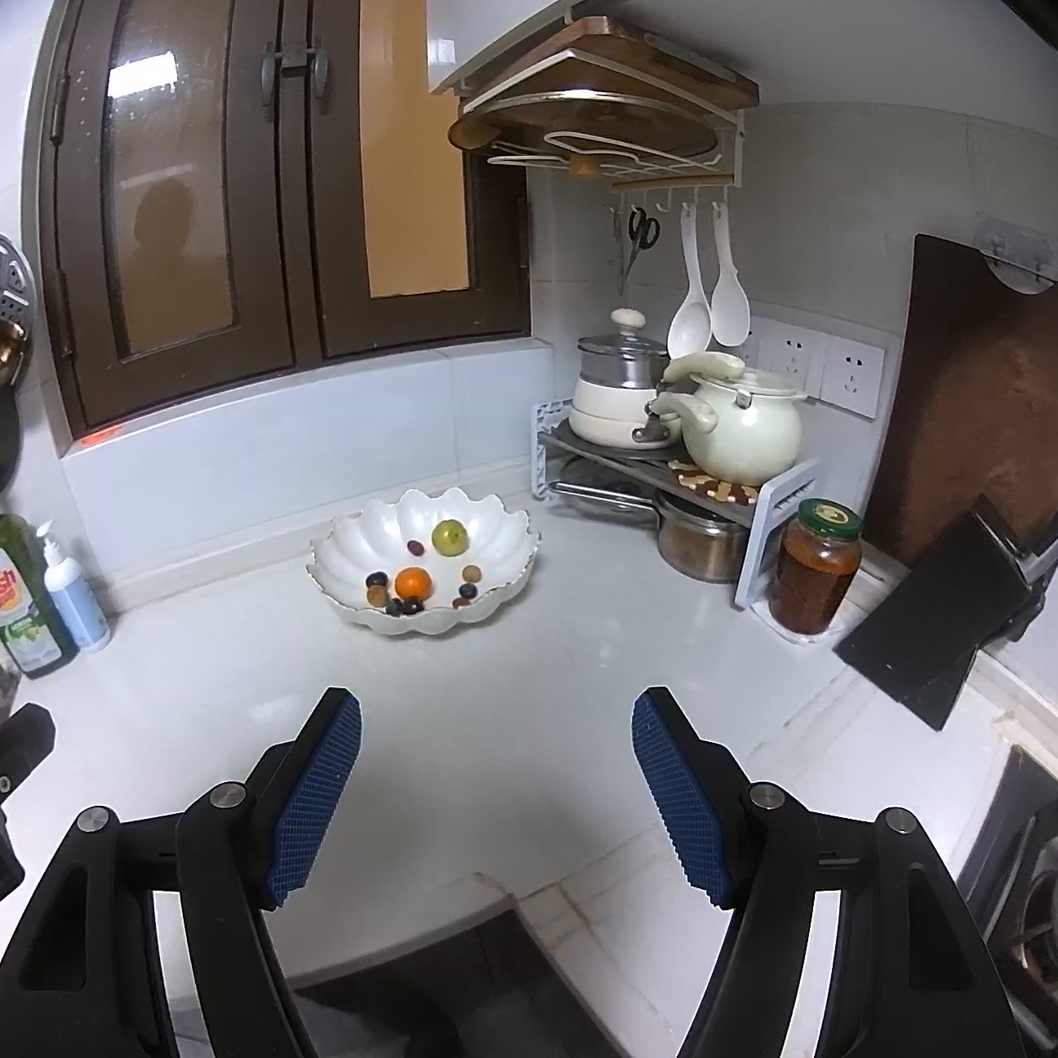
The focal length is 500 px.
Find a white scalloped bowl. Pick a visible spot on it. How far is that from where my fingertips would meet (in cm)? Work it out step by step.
Where the fingertips would meet: at (500, 696), depth ≈ 12.9 cm
White scalloped bowl: at (364, 544), depth ≈ 67.4 cm
Forward = object depth - fingertip depth = 67.4 - 12.9 = 54.5 cm
Right of the fingertips ≈ -18.2 cm
Down from the fingertips ≈ -5.5 cm
Distance = √(forward² + right² + down²) = √(54.5² + (-18.2)² + (-5.5)²) = 57.7 cm
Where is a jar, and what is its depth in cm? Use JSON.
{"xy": [817, 566], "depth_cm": 47.0}
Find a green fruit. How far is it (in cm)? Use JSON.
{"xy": [450, 536], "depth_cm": 66.4}
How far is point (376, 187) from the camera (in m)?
0.587
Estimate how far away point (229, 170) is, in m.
0.466
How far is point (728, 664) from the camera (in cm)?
49.7
